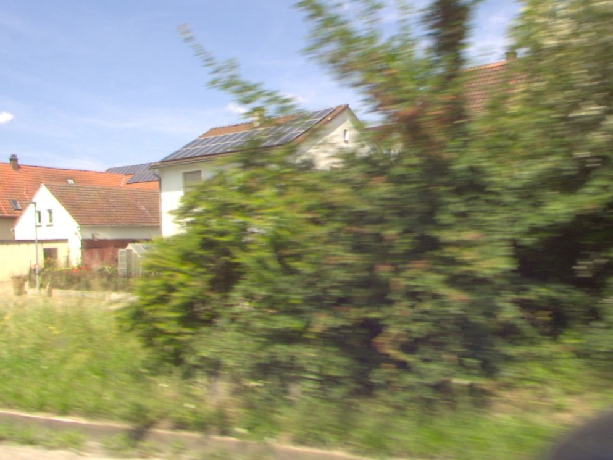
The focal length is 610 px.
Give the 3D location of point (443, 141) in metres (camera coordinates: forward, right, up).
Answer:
(4.38, 1.00, 0.62)

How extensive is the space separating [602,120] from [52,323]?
6338 mm

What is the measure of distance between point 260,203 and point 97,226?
135 feet

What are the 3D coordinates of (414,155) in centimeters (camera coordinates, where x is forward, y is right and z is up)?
(499, 90, 59)

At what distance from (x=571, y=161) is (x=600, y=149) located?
16.7 inches

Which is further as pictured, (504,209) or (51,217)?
(51,217)

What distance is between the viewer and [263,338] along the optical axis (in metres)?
5.21

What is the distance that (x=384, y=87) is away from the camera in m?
3.76

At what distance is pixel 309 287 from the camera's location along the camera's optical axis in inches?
197

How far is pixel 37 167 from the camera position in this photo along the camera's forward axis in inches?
2345

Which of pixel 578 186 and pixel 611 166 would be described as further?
pixel 578 186

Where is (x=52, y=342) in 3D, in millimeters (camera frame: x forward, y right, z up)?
(7197, -2875, -1244)

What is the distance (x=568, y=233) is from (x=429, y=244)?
1686 millimetres

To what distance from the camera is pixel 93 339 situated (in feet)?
22.7

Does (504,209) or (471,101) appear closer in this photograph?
(471,101)

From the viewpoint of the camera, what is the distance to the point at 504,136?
575 cm

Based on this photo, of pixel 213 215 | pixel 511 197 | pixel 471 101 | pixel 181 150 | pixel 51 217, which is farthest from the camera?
pixel 51 217

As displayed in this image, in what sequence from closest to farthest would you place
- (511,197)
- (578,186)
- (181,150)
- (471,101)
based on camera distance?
(471,101) → (511,197) → (578,186) → (181,150)

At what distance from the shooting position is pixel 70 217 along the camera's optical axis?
143 ft

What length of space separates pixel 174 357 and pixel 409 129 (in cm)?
323

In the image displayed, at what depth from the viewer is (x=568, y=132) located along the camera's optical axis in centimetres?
497

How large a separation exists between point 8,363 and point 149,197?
45.1 metres

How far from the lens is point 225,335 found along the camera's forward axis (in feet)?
18.1
